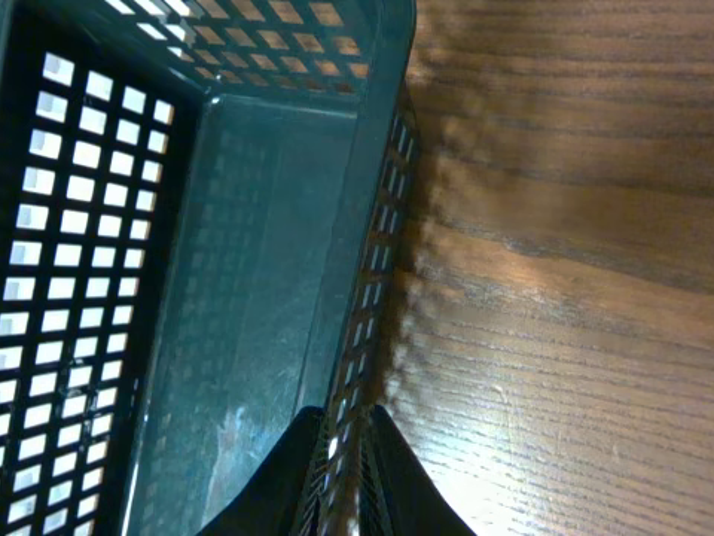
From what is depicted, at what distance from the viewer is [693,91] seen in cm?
15.7

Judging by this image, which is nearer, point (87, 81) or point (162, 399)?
point (87, 81)

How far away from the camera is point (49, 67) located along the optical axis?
0.158m

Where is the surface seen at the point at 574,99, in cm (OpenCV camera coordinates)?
(7.5, -5.9, 16.9)

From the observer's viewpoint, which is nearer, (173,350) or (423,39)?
(423,39)

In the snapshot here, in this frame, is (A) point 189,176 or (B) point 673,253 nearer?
(B) point 673,253

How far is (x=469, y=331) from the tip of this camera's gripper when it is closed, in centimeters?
9.7

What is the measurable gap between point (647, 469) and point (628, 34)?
0.474 feet

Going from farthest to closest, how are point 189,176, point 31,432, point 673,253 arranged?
point 189,176 > point 31,432 > point 673,253

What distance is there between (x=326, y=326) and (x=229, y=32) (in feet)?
0.364

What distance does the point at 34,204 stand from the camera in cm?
16.4

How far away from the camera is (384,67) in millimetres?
111

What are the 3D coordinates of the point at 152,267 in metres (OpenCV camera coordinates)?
(-0.092, 0.000, 0.213)

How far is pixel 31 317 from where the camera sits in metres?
0.171

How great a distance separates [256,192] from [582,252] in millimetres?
130

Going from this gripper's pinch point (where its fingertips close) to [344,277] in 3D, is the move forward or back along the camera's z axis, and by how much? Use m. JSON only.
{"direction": "forward", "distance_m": 0.019}

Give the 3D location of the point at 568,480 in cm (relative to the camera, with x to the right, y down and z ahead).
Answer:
(7.3, 7.3, 16.9)

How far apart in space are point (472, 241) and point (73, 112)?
0.152m

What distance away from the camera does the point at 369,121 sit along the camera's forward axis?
0.370 feet

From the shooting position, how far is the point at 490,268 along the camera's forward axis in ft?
0.584

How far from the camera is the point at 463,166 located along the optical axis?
0.595 feet

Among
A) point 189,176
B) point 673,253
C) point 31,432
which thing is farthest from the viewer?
point 189,176

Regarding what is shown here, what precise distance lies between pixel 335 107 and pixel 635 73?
0.349 feet

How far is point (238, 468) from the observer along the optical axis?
0.210m

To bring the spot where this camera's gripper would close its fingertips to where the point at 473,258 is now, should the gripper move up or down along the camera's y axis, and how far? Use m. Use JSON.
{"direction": "up", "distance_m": 0.038}

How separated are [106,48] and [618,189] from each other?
0.189 m

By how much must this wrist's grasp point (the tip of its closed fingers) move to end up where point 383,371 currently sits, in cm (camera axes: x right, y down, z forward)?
(1.4, 0.6, 9.6)
